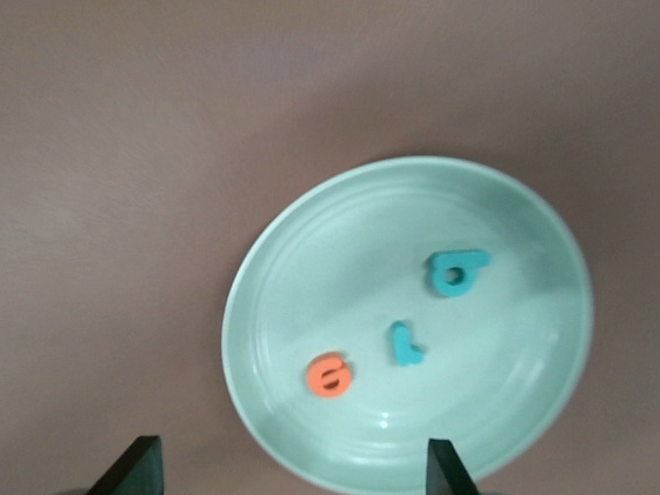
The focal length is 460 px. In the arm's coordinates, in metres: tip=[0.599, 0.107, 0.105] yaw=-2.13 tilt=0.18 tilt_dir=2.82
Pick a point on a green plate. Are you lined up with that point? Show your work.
Green plate: pixel (467, 388)
Spot straight below the gripper: (300, 338)
Gap right in the picture ≈ 0.102 m
Gap up in the picture ≈ -0.038 m
Picture right, in the arm's axes = (cos(yaw), sin(yaw)) = (cos(-2.13), sin(-2.13)) = (-0.531, -0.848)
Picture up, in the arm's axes = (-sin(yaw), cos(yaw)) = (0.848, -0.531)
Move = gap right * picture right + gap up * picture up = 0.102 * (-0.531, -0.848) + (-0.038) * (0.848, -0.531) = (-0.086, -0.066) m
Target = tip + move = (0.599, 0.107) + (-0.086, -0.066) = (0.513, 0.041) m
Length of the move = sqrt((-0.086)^2 + (-0.066)^2) = 0.108 m
Lined up (within 0.02 m)? 0.108 >= 0.02, so no
